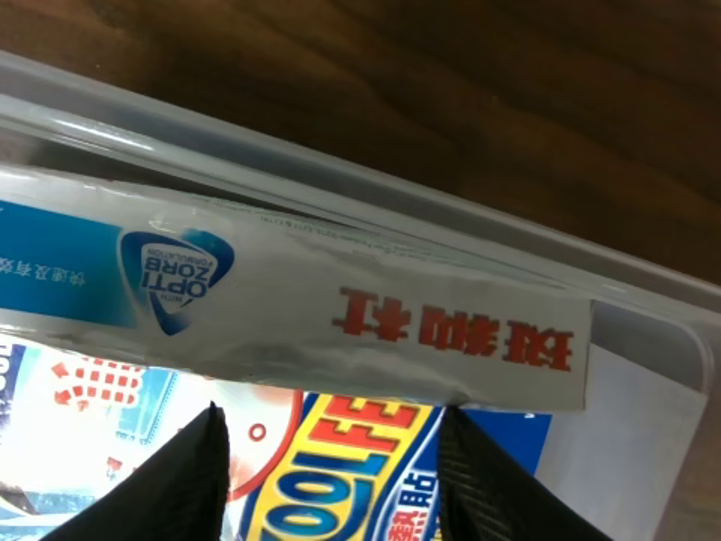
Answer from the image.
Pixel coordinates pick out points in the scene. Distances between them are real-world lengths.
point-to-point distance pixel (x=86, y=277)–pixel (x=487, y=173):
13.5 cm
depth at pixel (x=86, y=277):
8.1 cm
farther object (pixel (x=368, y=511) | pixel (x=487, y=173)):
pixel (x=487, y=173)
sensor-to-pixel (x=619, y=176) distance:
18.9 cm
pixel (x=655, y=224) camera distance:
19.8 cm
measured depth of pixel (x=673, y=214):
20.0 cm
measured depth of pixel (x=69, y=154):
13.5 cm
